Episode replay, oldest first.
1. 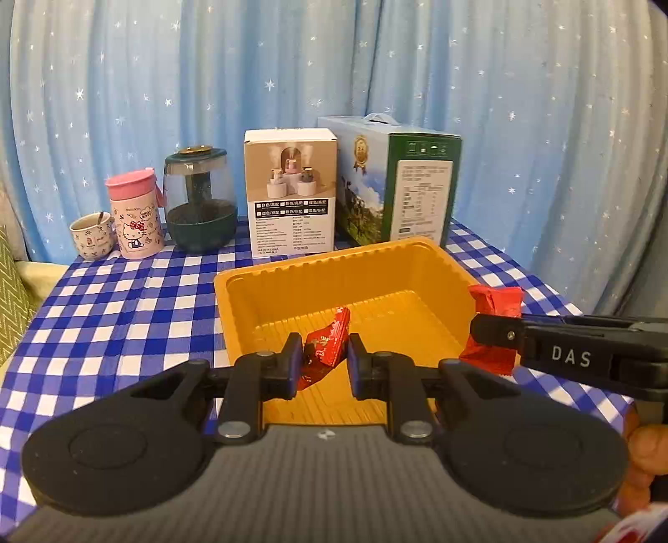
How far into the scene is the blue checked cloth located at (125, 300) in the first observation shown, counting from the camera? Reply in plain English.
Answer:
Estimated at 0.367 m.
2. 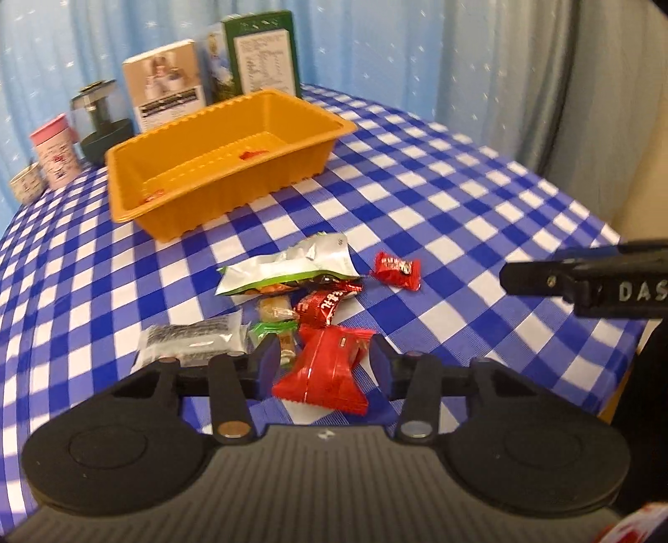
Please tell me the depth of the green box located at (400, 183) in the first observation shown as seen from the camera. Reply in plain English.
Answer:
0.390 m.
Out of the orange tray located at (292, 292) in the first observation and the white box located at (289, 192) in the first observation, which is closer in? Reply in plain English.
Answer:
The orange tray, I think.
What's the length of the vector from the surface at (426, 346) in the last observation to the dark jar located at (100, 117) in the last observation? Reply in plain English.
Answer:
Estimated: 0.665 m.
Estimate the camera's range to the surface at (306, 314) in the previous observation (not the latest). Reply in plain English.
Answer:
It's 0.361 m away.
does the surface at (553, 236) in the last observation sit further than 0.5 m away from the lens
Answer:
nope
